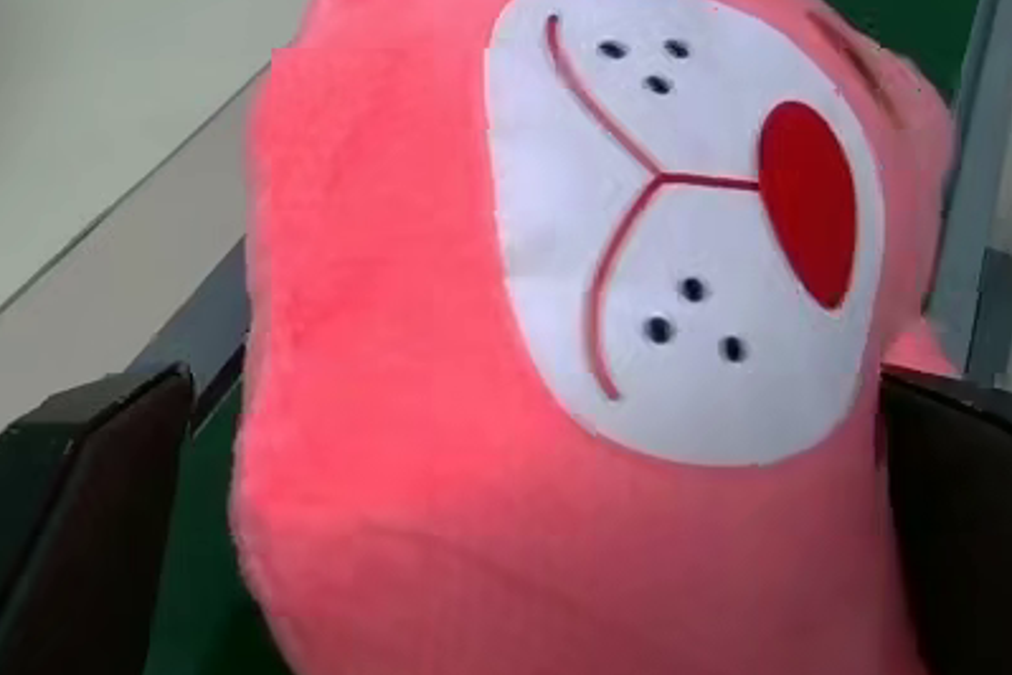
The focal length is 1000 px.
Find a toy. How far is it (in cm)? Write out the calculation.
Position in the image: (594, 224)
Opposite edges: (250, 399), (877, 392)
Size in the image = sqrt((877 - 250)**2 + (399 - 392)**2) = 627 px
Actual size ~ 5.6 cm
Distance from the camera = focal length * actual size / size in the image = 1000 * 5.6 / 627 = 8.9 cm
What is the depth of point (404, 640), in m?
0.072
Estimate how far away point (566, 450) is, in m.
0.073
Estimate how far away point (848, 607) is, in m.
0.084
